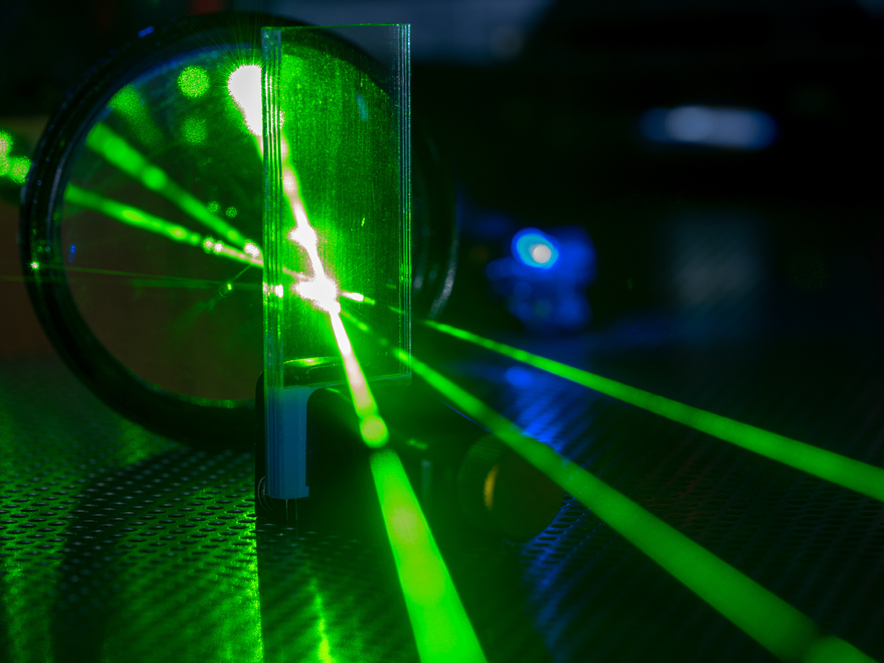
**Question:** Not the length, the width: how wide is the circular optical element near x=177, y=225?
**Answer:** 8.8 centimeters

**Question:** How far is the circular optical element near x=177, y=225 from where the picture was taken?
**Answer:** 31.5 centimeters

